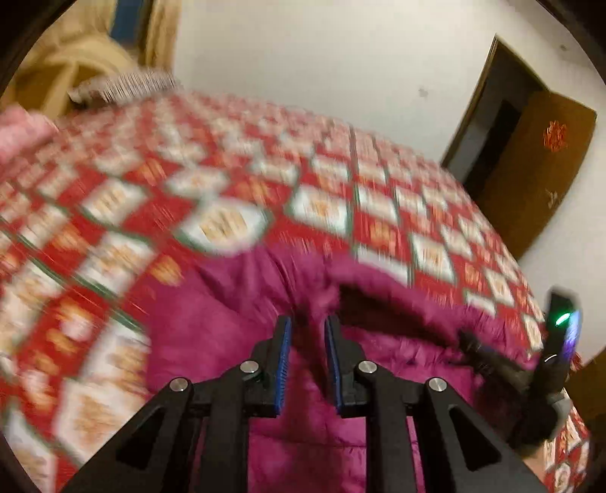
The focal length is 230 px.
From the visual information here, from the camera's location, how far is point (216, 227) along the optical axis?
0.24 metres

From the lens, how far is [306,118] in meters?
0.84

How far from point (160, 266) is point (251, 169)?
0.780 feet

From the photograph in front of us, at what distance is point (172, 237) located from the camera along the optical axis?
8.71 inches

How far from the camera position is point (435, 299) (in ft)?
0.87

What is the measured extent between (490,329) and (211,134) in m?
0.64

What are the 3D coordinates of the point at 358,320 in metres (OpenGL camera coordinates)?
(0.046, -0.051, -0.194)

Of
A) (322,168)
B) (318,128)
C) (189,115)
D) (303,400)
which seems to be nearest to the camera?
(303,400)

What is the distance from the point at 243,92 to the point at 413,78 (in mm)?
1397

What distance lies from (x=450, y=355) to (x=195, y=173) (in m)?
0.42

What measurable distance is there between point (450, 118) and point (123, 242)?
7.523 feet

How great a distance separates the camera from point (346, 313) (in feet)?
0.64

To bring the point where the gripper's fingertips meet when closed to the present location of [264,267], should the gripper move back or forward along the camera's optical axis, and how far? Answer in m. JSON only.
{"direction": "forward", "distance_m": 0.055}

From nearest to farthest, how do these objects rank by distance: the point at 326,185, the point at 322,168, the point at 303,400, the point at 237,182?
1. the point at 303,400
2. the point at 237,182
3. the point at 326,185
4. the point at 322,168

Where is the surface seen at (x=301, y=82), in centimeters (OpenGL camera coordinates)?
(-3.6, 139.7, -144.3)

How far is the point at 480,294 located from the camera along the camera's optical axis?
0.30m

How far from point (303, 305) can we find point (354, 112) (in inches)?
75.32

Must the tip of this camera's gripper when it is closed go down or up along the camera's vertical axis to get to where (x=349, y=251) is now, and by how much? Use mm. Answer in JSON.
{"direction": "up", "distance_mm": 46}

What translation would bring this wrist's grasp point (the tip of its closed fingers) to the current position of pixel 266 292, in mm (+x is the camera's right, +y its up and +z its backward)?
(-30, 11, -46)

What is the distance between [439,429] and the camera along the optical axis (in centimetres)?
4.4

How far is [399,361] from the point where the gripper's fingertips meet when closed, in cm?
10.6

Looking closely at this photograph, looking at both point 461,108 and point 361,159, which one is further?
point 461,108

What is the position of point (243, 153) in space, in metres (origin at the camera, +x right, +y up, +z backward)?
(-0.121, 0.208, -0.409)

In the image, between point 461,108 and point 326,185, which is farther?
point 461,108

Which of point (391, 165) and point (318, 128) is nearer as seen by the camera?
point (391, 165)

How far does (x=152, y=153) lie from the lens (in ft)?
1.12

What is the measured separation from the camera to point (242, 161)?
15.01 inches
